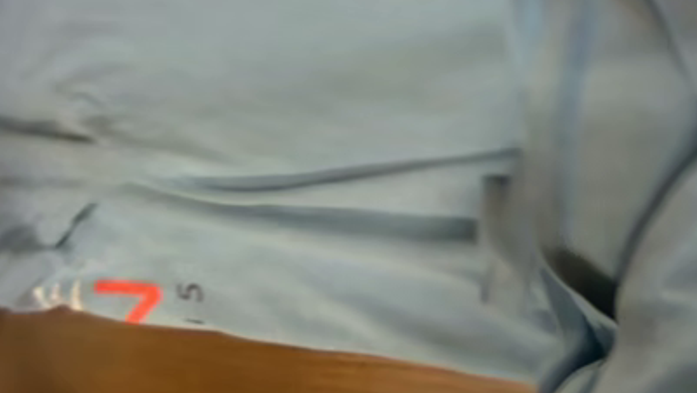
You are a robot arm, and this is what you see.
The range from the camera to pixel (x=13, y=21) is 0.292m.
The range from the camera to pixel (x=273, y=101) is 0.238m.
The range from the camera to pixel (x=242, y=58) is 0.243m.
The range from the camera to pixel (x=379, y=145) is 0.219m.
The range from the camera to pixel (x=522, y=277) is 0.206m.
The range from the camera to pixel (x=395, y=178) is 0.220m.
